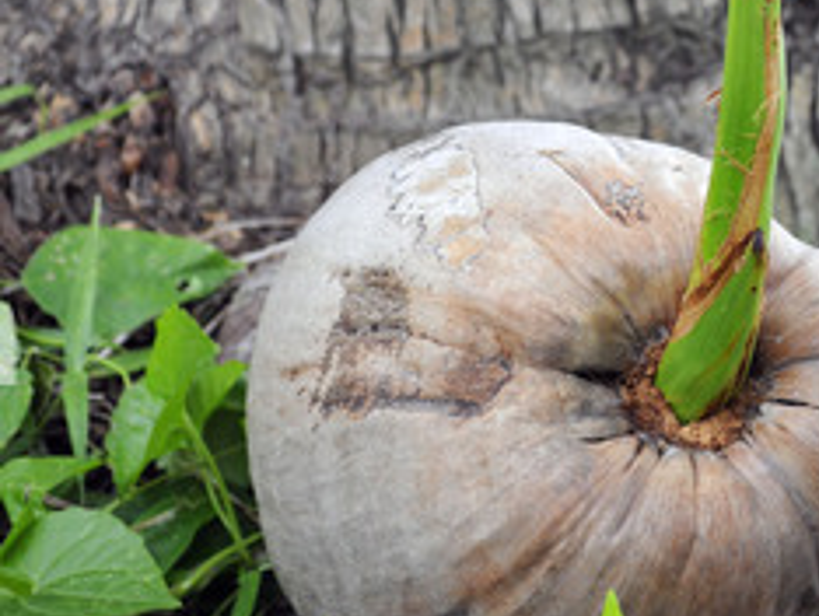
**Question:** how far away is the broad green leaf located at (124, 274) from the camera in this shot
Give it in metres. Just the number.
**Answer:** 1.109

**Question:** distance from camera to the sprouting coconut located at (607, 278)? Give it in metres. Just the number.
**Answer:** 0.924

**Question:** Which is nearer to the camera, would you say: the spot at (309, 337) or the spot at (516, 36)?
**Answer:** spot at (309, 337)

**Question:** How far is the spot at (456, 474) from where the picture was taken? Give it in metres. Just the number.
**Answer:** 0.888

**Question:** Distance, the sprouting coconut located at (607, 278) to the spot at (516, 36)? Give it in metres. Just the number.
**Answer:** 0.271

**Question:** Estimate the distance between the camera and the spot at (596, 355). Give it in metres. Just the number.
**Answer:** 0.918

